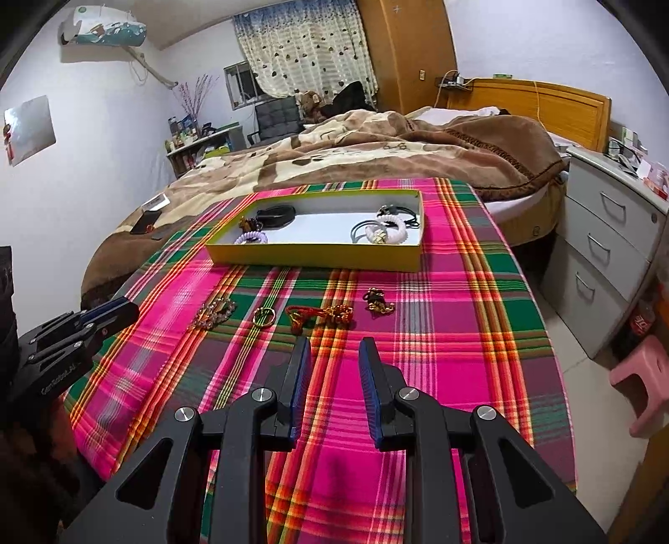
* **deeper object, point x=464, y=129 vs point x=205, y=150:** point x=205, y=150
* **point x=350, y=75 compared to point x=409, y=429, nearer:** point x=409, y=429
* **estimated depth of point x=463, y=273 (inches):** 9.5
